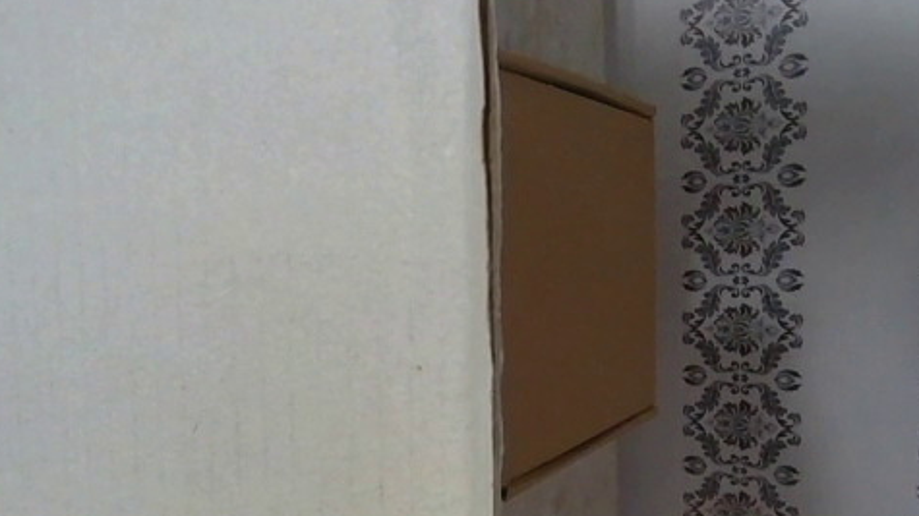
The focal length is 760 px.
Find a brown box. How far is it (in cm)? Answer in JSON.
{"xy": [577, 265], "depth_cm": 30.6}
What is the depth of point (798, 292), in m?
0.440
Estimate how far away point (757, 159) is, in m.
0.439
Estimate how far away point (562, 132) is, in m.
0.288
